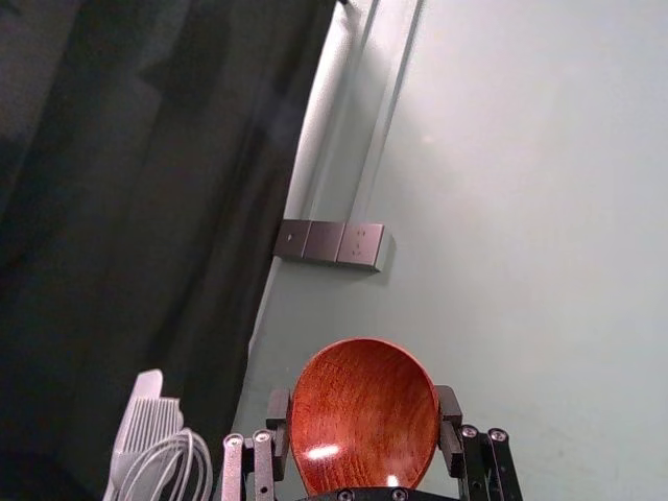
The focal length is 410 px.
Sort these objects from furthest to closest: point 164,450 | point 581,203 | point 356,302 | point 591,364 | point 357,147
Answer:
point 357,147, point 356,302, point 581,203, point 591,364, point 164,450

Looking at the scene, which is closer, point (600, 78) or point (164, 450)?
point (164, 450)

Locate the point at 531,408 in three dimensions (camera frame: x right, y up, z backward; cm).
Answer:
(29.6, -23.4, -60.8)

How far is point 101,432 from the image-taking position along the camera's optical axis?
735mm

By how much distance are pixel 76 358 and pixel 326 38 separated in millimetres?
902

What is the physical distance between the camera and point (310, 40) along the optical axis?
39.93 inches

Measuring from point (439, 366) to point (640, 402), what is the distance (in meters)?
0.27

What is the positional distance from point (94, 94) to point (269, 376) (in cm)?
62.9

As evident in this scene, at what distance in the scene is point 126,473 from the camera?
228mm

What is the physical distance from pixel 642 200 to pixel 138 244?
0.85 metres

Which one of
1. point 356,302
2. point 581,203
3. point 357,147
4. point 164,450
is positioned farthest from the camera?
point 357,147

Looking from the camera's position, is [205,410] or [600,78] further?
[205,410]

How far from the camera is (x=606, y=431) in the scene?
1.823ft

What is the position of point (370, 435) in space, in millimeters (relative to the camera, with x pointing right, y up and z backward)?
(14, -72, -159)

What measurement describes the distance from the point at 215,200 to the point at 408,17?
61.9cm

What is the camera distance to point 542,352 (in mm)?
623

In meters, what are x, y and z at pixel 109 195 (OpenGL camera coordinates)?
(-0.405, 0.101, -0.738)

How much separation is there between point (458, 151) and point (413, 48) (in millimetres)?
299

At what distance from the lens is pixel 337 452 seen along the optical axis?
0.16 m

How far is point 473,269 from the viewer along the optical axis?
0.71 meters

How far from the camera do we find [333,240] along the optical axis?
2.738 feet

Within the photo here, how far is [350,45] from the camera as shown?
1.03 meters

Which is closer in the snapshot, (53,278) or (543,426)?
(543,426)
